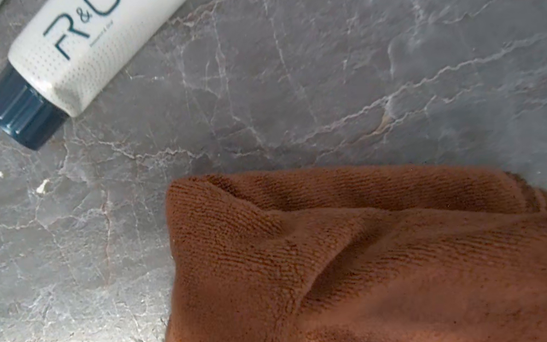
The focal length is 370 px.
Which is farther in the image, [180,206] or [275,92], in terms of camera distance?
[275,92]

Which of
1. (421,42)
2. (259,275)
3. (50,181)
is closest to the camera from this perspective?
(259,275)

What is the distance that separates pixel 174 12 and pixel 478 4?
120 mm

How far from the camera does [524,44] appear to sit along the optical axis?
0.595ft

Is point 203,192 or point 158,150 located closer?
point 203,192

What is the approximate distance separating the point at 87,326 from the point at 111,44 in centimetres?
11.4

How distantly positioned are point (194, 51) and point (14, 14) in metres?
0.08

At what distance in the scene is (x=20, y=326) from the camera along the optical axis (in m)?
0.14

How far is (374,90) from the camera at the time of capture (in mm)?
170

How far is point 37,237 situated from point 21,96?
0.06 meters

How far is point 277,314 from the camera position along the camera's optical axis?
4.72 inches

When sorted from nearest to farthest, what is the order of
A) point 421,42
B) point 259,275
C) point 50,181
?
point 259,275
point 50,181
point 421,42

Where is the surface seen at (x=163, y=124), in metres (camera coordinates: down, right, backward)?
(-0.019, -0.047, -0.153)

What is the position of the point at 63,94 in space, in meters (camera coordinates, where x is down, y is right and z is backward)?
(-0.026, -0.075, -0.122)

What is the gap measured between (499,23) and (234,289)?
143 mm

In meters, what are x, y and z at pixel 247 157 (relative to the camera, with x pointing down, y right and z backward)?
(-0.005, -0.012, -0.161)

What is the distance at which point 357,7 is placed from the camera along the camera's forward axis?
0.17m

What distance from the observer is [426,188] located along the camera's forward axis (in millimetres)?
160

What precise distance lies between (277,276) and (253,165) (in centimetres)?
5.3

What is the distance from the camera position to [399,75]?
172 millimetres

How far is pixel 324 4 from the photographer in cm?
16.6

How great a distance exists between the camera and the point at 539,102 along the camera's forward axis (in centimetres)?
18.3

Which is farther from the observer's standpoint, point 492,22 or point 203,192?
point 492,22
